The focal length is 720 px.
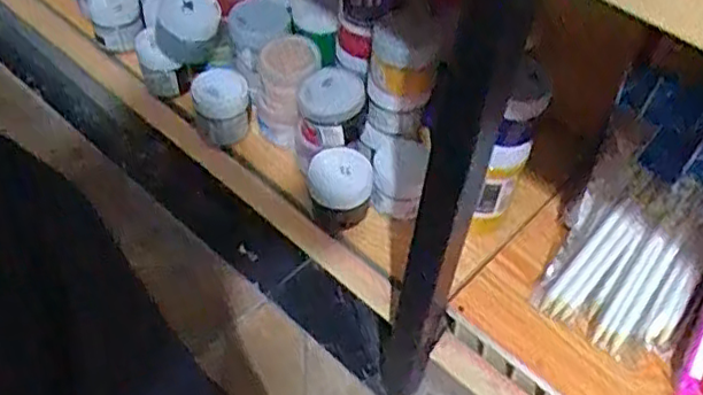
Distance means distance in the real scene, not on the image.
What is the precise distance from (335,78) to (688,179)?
307 millimetres

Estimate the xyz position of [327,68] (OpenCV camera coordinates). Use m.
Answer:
(-0.021, -0.116, 0.646)

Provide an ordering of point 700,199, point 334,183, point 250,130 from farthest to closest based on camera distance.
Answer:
point 250,130 → point 334,183 → point 700,199

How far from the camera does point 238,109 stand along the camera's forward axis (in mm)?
694

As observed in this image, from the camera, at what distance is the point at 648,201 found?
60.0 cm

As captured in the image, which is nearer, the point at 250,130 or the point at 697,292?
the point at 697,292

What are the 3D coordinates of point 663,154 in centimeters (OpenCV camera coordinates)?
(25.7, -3.6, 59.4)

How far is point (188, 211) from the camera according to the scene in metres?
0.825

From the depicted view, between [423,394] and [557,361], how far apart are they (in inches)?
5.62

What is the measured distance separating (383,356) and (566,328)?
0.185m

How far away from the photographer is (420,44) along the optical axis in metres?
0.583

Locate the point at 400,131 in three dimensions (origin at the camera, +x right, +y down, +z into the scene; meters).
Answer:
(0.044, -0.059, 0.643)

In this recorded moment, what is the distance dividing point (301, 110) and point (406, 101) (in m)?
0.094

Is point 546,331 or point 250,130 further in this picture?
point 250,130

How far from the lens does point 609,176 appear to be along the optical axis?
0.620m

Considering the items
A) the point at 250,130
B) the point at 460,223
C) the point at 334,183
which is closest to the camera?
the point at 460,223

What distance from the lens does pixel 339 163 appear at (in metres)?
0.655

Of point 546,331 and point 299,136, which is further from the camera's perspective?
point 299,136

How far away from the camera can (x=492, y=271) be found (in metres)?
0.682

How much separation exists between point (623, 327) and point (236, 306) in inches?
15.65

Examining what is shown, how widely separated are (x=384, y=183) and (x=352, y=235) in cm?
6.0

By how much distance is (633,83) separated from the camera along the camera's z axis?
60.6 cm

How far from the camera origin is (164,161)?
790 millimetres
